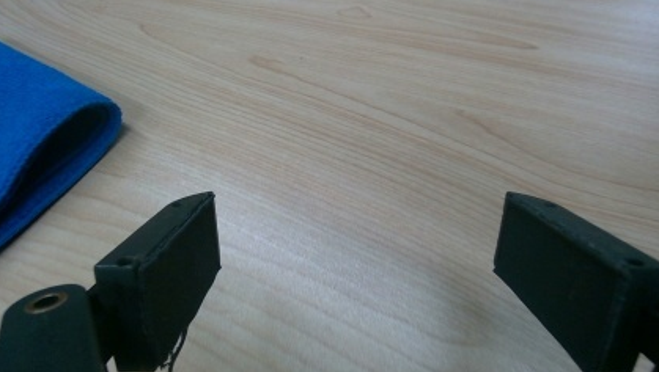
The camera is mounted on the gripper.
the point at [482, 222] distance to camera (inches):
5.2
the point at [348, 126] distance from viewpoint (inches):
6.4
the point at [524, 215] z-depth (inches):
3.3
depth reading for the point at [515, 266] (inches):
3.5
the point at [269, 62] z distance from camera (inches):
7.6
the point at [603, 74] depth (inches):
6.4
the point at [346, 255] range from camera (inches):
5.2
